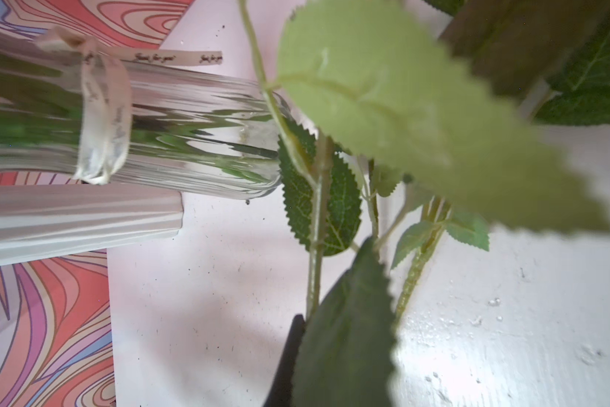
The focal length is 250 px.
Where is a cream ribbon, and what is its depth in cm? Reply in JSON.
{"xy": [105, 135], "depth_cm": 13.3}
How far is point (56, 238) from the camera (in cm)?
28.4
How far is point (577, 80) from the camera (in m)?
0.109
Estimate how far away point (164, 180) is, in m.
0.183
